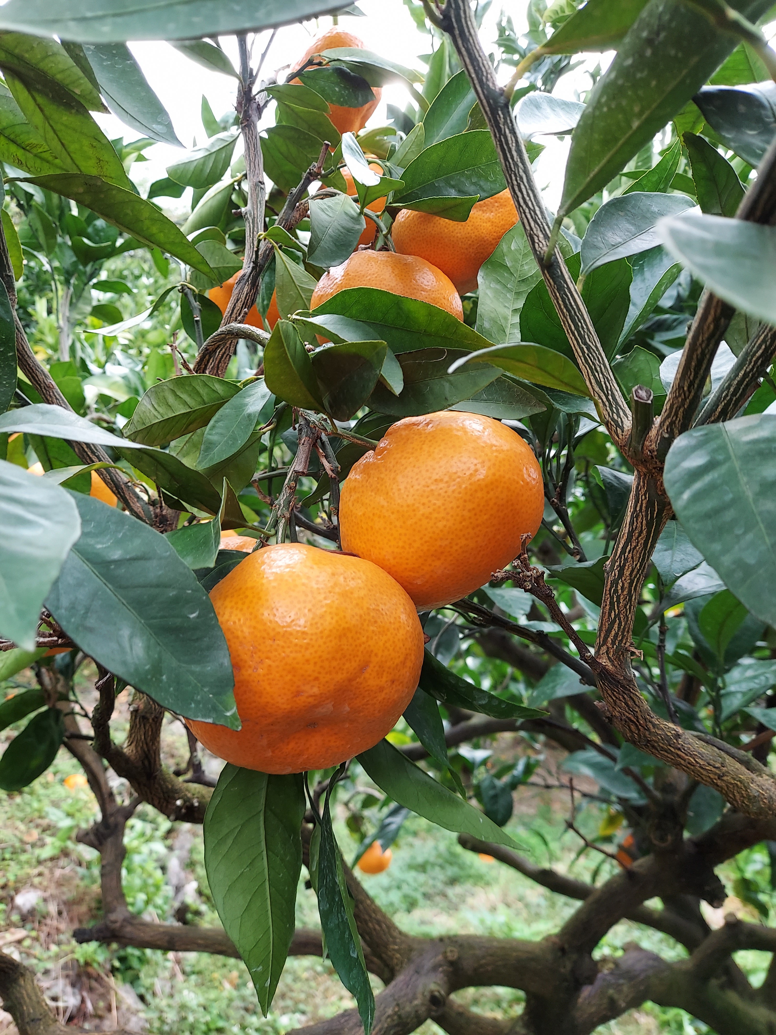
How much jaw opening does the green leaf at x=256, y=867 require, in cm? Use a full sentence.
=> The green leaf at x=256, y=867 has a width of 2.9cm.
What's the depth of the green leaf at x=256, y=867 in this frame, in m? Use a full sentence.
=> In camera coordinates, the green leaf at x=256, y=867 has a depth of 0.288m.
